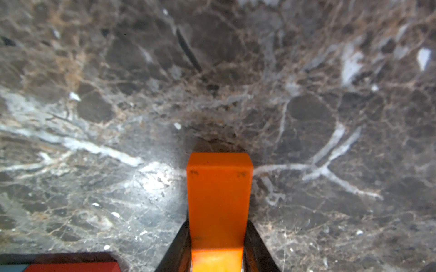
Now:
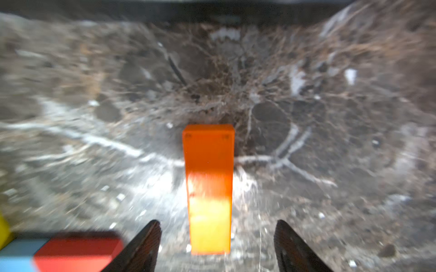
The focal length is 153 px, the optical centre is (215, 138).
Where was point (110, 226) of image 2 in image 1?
[104, 247]
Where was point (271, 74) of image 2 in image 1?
[317, 56]
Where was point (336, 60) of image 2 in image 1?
[407, 36]
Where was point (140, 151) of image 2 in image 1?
[139, 160]
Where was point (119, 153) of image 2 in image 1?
[112, 162]
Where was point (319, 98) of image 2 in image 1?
[377, 89]
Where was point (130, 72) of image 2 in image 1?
[123, 53]
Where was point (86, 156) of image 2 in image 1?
[69, 165]
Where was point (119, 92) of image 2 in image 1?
[108, 81]
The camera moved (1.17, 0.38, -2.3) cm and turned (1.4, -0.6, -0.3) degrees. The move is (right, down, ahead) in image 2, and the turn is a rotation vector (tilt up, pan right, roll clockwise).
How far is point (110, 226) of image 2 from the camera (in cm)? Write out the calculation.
Match in image 1: (104, 247)
Lens distortion: small, but non-square pixels can throw off triangulation
Depth by eye ≈ 12.4 cm
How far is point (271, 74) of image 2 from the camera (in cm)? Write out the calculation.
Match in image 1: (317, 56)
Lens distortion: small, but non-square pixels can throw off triangulation
Depth by eye ≈ 8.7 cm
